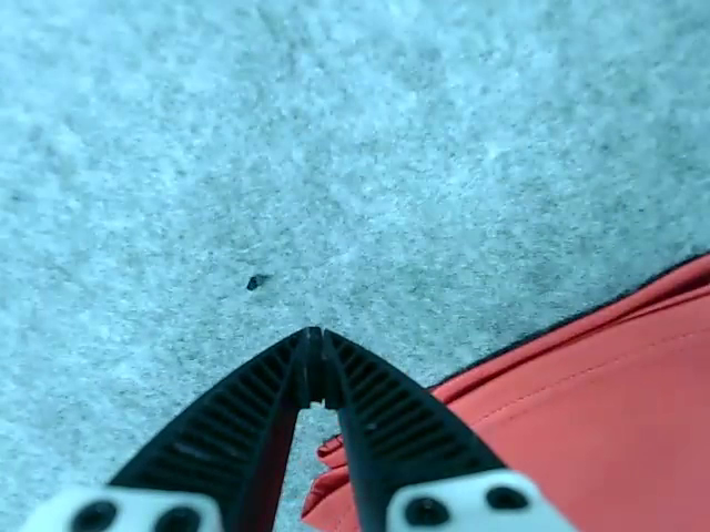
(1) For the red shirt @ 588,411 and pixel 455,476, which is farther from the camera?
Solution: the red shirt @ 588,411
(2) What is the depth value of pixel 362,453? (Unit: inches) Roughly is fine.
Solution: Depth: 3 in.
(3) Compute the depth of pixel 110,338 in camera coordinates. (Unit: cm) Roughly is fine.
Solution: It's 15 cm away.
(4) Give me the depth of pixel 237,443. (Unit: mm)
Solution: 90 mm, roughly.
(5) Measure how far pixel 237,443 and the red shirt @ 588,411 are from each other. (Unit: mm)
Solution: It comes to 118 mm.
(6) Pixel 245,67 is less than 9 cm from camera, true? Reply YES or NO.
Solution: NO
